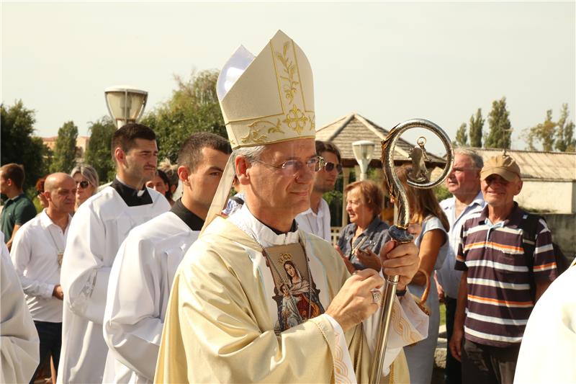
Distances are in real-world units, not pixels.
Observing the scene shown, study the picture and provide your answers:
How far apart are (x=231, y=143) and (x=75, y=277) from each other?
7.10 feet

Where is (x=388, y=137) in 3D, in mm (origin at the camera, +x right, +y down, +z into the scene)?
(350, -190, 2406)

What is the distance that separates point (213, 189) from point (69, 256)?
54.1 inches

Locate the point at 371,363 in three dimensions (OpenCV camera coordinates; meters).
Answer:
(0.33, 0.69, 2.77)

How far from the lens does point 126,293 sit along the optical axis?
3430 mm

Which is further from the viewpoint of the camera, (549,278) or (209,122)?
(209,122)

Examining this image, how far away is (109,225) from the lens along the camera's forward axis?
190 inches

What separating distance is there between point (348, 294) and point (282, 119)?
2.45ft

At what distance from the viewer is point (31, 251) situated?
19.6 ft

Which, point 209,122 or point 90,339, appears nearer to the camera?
point 90,339

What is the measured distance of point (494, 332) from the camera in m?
4.51

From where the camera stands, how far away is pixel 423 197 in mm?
5055

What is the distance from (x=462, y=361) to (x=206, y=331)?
2898mm

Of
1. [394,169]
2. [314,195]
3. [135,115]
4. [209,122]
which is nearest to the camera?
[394,169]

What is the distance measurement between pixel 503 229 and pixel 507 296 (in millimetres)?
439

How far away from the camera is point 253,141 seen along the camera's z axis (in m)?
2.72

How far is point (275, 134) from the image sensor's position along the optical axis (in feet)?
8.86

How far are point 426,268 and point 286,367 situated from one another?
2661 mm

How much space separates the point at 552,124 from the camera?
167 ft

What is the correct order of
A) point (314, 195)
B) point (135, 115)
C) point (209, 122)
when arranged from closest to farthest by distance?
point (314, 195)
point (135, 115)
point (209, 122)

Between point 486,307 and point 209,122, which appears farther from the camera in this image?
point 209,122

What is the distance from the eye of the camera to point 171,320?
2469 millimetres

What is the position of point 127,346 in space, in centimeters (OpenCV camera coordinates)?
(-79, 76, 339)
